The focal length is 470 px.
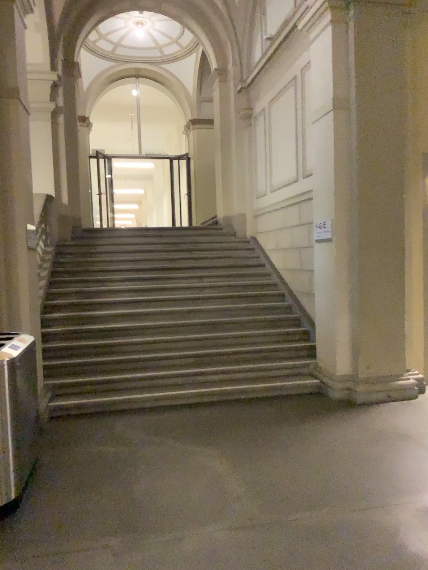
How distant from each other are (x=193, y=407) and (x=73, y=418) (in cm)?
119

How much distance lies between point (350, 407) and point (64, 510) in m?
2.90

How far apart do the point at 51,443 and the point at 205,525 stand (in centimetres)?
185

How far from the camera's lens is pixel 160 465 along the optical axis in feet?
11.7

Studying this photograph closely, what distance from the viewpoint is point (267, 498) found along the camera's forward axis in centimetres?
306

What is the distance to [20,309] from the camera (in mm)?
4516

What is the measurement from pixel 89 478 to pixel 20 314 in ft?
6.06

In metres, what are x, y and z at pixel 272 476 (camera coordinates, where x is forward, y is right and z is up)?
(3.36, 0.40, -1.37)

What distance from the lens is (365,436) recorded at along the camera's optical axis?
4.00 meters

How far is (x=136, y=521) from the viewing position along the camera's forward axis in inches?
112

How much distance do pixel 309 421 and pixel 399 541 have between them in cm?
185

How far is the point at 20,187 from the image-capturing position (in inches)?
177

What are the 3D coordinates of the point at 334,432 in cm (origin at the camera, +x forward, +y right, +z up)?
(412, 104, -129)

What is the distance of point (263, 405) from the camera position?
4918 millimetres

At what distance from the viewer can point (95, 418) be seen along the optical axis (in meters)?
4.63

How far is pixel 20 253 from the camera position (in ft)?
14.7

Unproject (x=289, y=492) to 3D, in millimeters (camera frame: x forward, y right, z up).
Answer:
(3133, 494, -1379)
